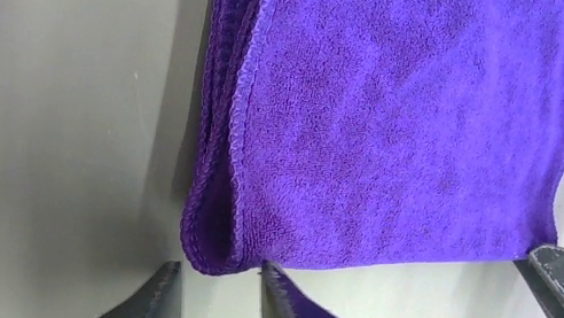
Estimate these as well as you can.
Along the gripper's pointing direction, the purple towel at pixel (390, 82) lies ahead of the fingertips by 2.7 inches.
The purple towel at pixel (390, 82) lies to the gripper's right.
